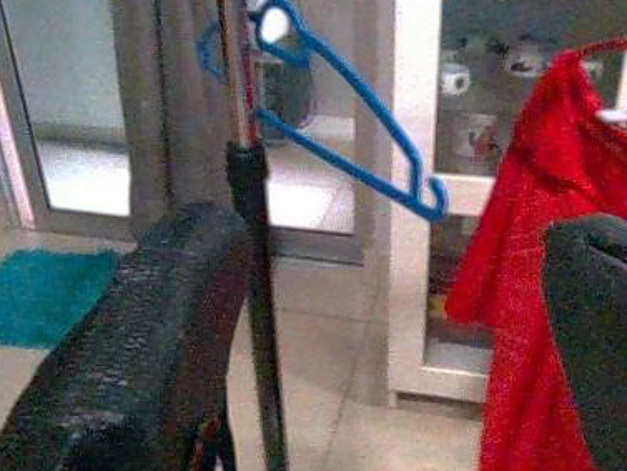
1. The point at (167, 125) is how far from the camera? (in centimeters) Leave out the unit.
124
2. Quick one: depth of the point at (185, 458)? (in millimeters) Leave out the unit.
68
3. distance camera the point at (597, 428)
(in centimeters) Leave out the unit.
9
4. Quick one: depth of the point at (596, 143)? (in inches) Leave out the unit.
20
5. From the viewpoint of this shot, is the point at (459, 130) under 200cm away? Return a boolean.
true
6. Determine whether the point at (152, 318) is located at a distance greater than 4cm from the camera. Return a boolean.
true
